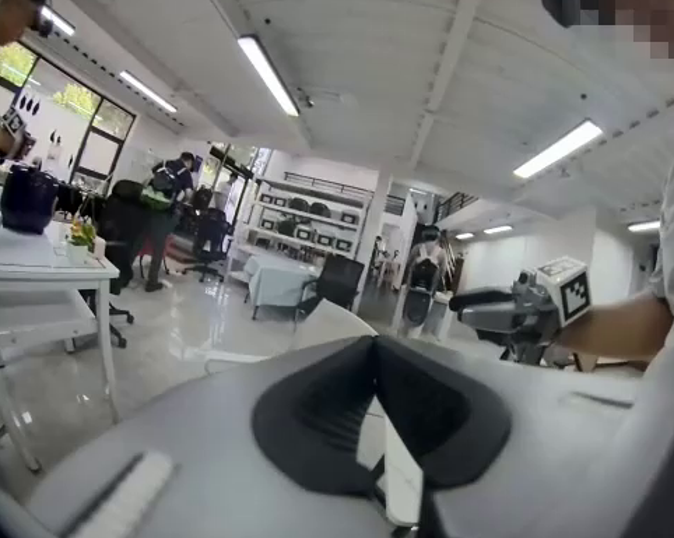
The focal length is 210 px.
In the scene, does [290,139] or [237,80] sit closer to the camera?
[237,80]

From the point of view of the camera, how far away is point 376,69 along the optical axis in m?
1.512

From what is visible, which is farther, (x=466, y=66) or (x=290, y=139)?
(x=290, y=139)

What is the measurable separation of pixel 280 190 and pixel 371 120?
6.446ft

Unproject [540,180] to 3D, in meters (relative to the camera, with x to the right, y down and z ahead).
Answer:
(3.100, -1.261, 2.127)

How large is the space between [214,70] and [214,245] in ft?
8.505

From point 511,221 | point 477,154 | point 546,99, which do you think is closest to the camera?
point 546,99

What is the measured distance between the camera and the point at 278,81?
1.643 meters

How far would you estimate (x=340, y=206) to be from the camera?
11.347ft

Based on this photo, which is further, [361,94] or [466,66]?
[361,94]

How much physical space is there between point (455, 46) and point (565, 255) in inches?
158.84

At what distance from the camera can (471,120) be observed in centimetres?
174.2

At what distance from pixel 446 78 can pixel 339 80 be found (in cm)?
126.2

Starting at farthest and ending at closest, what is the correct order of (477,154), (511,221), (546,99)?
(511,221), (477,154), (546,99)

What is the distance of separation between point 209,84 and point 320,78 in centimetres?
196.6

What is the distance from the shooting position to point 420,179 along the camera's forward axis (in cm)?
328.8

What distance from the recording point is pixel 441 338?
305.3cm

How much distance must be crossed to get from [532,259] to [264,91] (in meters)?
5.973

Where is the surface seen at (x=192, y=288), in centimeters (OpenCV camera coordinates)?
(-206.5, 32.9, 282.0)

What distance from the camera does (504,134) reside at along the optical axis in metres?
1.720

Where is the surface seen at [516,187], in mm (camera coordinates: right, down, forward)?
(3223, -1383, 2762)

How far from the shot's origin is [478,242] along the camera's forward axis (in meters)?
4.732

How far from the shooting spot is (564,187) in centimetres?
198.3
